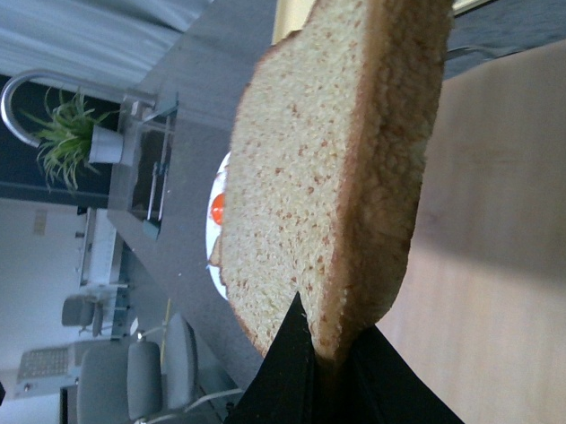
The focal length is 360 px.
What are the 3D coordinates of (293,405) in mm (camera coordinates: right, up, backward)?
(2, -33, -60)

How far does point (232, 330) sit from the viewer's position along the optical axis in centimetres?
47.8

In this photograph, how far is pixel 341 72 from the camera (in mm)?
81

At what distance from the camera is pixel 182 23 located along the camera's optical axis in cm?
86.3

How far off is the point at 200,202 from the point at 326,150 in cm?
59.3

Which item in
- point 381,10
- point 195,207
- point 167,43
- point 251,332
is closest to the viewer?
point 381,10

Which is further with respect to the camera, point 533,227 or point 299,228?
point 533,227

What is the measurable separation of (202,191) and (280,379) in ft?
1.988

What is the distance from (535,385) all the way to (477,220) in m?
0.086

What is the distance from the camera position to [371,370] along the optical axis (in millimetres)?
67

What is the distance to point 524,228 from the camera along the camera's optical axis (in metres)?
0.179

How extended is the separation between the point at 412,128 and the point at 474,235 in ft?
0.525

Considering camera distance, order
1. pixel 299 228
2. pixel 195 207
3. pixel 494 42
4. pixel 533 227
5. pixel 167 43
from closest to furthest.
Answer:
pixel 299 228, pixel 533 227, pixel 494 42, pixel 195 207, pixel 167 43

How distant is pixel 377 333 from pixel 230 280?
0.112 m

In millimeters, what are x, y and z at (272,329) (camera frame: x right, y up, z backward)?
(-4, -39, -117)

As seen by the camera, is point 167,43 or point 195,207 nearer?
point 195,207

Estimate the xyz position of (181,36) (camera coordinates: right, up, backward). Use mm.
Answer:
(-250, 435, -882)

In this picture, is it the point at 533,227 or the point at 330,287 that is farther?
the point at 533,227

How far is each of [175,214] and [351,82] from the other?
76.1cm

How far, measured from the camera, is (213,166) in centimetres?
60.9

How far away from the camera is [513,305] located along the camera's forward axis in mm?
181

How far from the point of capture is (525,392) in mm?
174

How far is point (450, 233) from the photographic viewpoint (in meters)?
0.214
